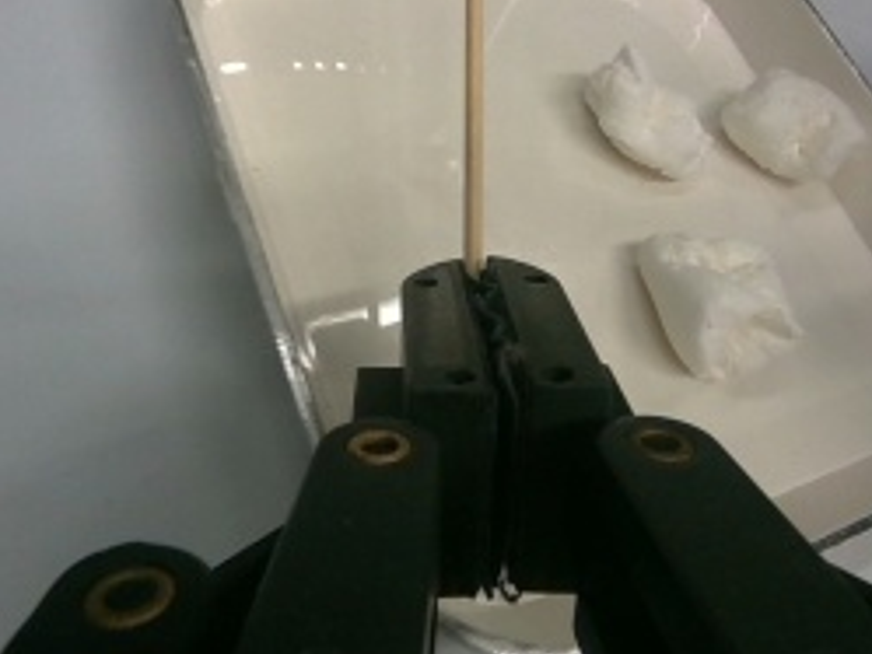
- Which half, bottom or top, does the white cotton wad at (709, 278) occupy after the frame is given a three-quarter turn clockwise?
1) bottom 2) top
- 2
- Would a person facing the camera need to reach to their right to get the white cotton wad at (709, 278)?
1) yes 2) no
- 2
